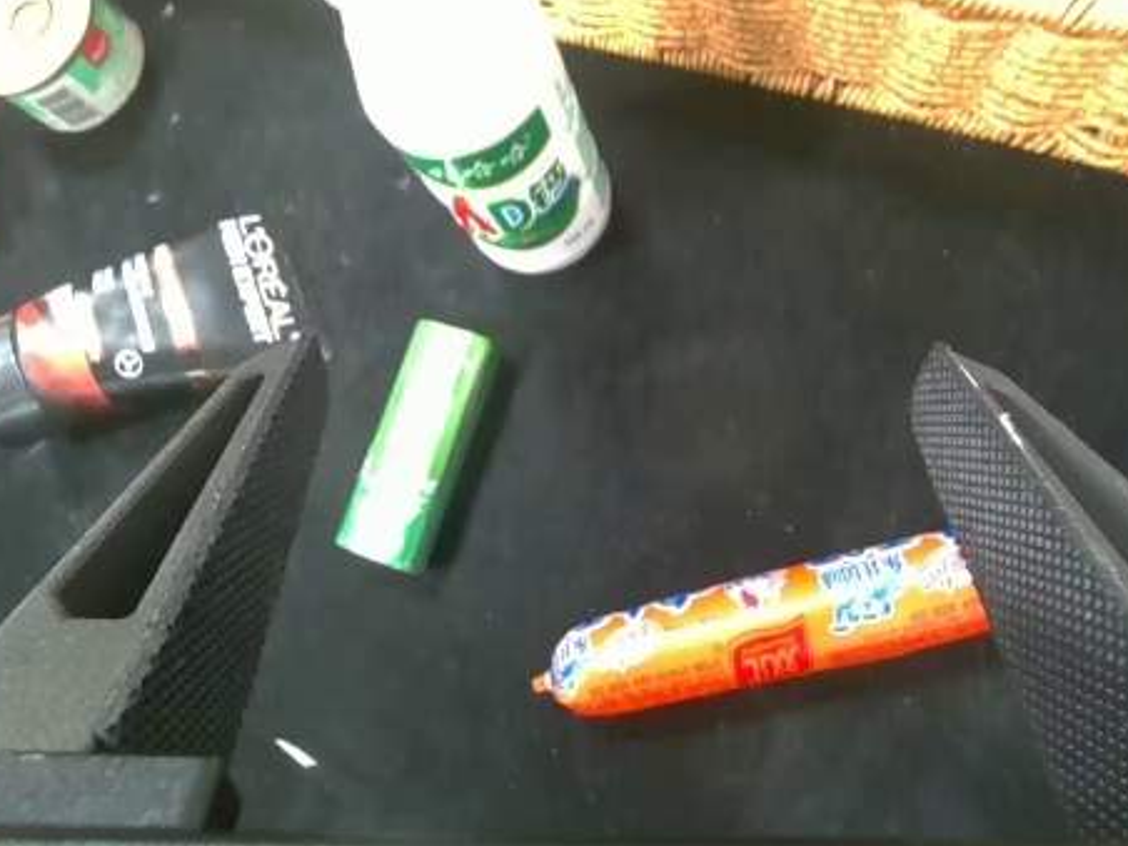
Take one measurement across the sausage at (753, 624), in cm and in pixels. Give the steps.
True size ≈ 2.9 cm
Endpoints: (743, 580), (768, 682)
Size in pixels = sqrt((768 - 743)^2 + (682 - 580)^2) = 105 px
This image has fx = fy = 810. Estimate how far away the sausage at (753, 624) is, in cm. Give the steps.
Distance = focal length * true size / size in pixels = 810 * 2.9 / 105 = 22.4 cm
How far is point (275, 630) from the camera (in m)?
0.294
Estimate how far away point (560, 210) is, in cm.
25.1
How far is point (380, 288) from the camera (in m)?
0.308
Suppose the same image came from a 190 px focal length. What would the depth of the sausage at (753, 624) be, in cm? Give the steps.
Distance = focal length * true size / size in pixels = 190 * 2.9 / 105 = 5.2 cm
